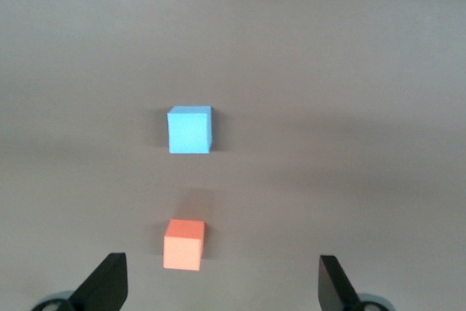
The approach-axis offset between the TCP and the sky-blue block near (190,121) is 331 millimeters.
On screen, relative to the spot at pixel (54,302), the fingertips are higher.
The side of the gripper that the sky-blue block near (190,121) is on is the left.
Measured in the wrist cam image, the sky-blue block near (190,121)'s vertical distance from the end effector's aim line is 55 millimeters up.
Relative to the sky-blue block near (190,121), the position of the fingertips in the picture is lower.
